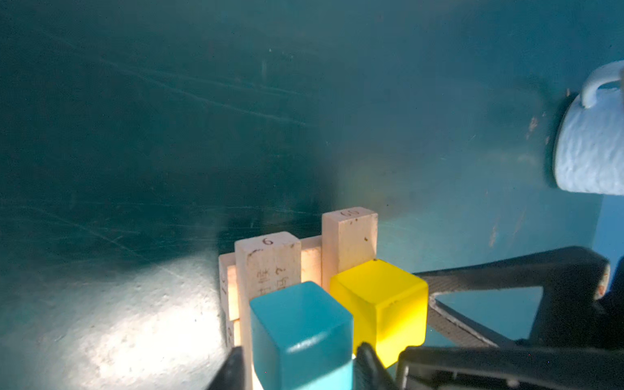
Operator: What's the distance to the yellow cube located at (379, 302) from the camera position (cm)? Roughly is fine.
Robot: 11 centimetres.
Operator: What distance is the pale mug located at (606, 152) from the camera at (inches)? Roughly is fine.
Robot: 10 inches.
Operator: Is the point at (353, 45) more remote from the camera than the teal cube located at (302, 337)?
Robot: Yes.
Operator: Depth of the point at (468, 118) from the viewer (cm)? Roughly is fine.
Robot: 21 centimetres.
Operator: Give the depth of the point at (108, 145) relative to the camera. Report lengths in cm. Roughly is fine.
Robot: 9 centimetres.
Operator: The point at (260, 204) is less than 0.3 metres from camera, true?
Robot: Yes.
